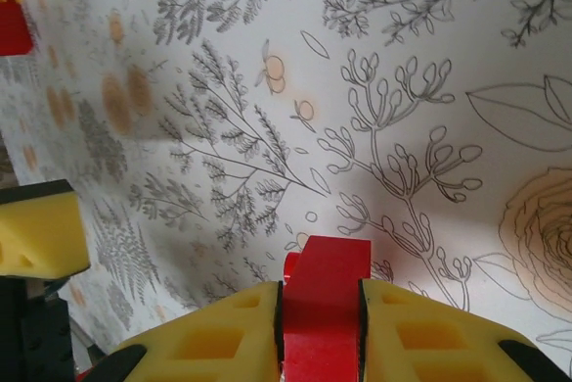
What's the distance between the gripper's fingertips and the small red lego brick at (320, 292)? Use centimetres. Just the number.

0.5

